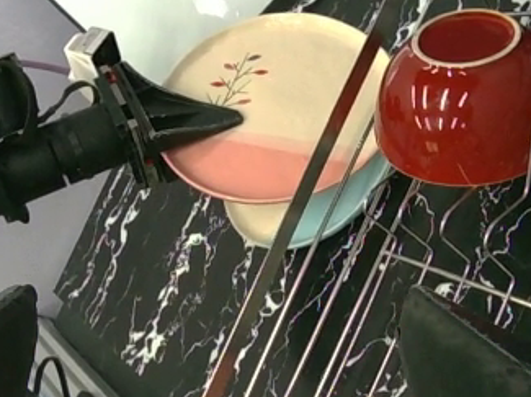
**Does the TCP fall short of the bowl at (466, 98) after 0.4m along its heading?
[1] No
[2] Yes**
[1] No

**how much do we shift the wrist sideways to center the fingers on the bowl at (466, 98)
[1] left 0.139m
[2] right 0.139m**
[2] right 0.139m

